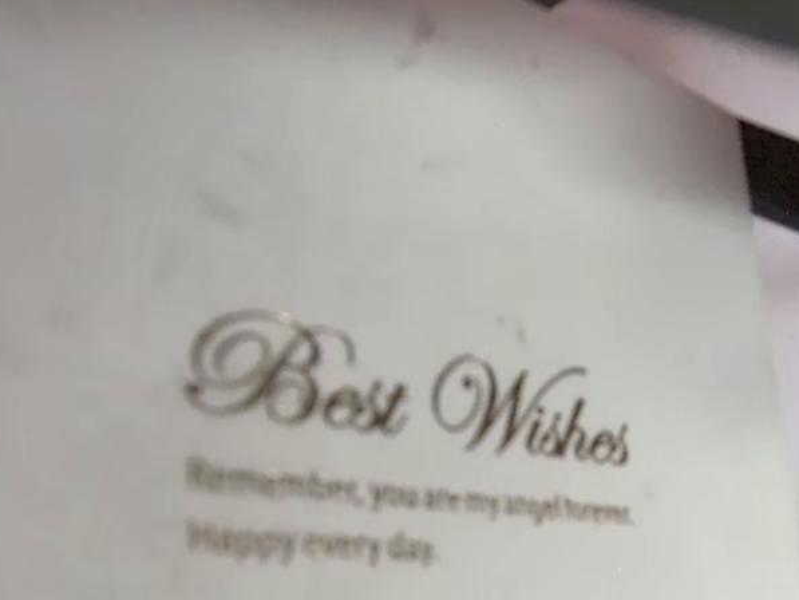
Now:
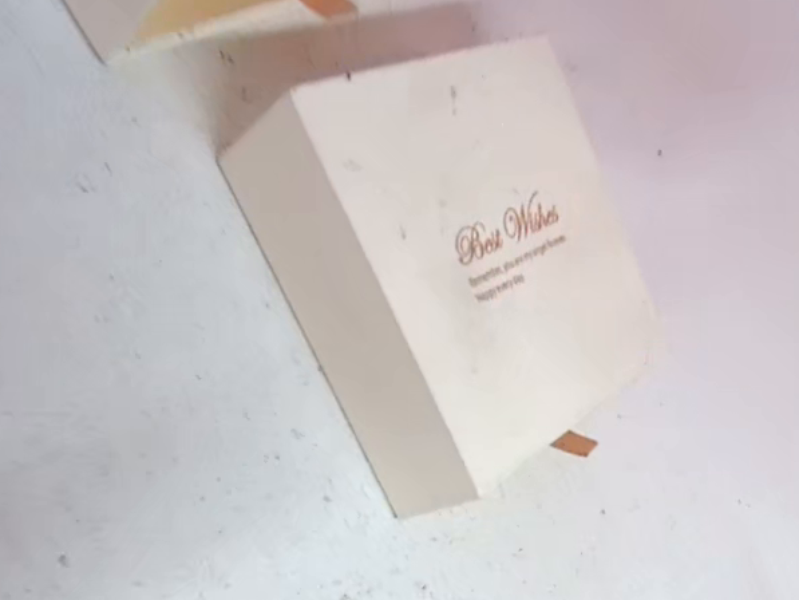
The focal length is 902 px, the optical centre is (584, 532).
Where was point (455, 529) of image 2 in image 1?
out of view
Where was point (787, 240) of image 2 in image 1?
out of view
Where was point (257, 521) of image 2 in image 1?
out of view
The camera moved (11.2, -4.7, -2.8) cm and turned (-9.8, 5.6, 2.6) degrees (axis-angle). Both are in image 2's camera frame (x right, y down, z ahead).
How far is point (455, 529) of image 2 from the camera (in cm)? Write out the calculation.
Match in image 1: out of view, so can't triangulate
Estimated depth ≈ 25.0 cm
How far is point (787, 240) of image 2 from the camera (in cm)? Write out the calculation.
Match in image 1: out of view, so can't triangulate
Estimated depth ≈ 39.8 cm
